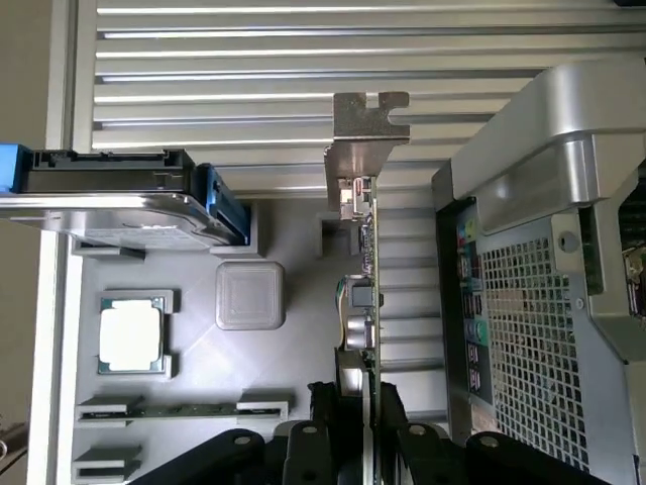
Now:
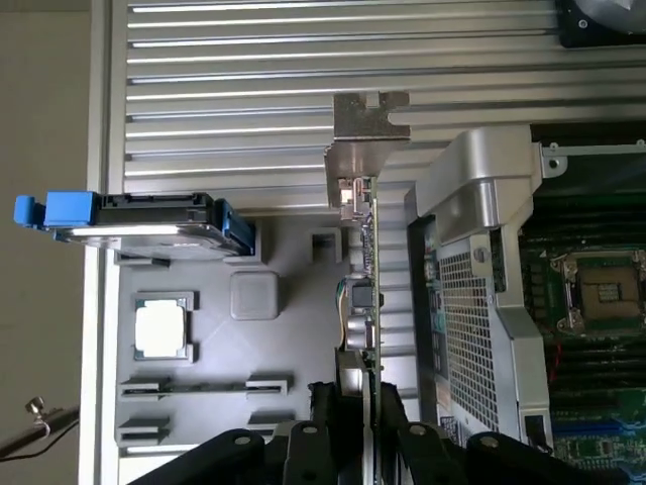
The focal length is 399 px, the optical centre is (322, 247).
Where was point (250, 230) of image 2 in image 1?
[245, 214]
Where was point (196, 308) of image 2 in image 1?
[176, 310]
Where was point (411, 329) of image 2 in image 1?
[439, 339]
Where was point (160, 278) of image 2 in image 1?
[133, 273]
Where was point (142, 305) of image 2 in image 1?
[109, 306]
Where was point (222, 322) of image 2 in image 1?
[208, 328]
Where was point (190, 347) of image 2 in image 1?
[168, 358]
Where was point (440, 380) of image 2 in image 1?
[478, 403]
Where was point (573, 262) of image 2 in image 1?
[638, 259]
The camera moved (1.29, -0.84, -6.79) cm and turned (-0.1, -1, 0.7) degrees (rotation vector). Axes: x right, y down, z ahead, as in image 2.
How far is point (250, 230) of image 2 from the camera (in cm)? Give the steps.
Same point in image 1: (245, 214)
Lens distortion: small
Corrected for the turn = (245, 214) rotated by (0.1, 1, -0.7) degrees = (252, 214)
Shift in y = 214 - 230 = -16 px
Pixels from centre = 214 - 247 = -33 px
Depth = (focal length * move down - pixels from centre * move ahead) / shift = (399 * (-0.84) - (-33) * (-6.79)) / (-16) = (-335.16 - 224.07) / (-16) = -559.23 / (-16) = 35.0 cm
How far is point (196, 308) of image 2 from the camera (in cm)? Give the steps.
Same point in image 1: (176, 310)
Lens distortion: small
Corrected for the turn = (176, 310) rotated by (0.1, 1, -0.7) degrees = (185, 311)
Shift in x = 185 - 196 = -11 px
Pixels from centre = 185 - 322 = -137 px
Depth = (focal length * move right - pixels from centre * move ahead) / shift = (399 * 1.29 - (-137) * (-6.79)) / (-11) = (514.71 - 930.23) / (-11) = -415.52 / (-11) = 37.8 cm
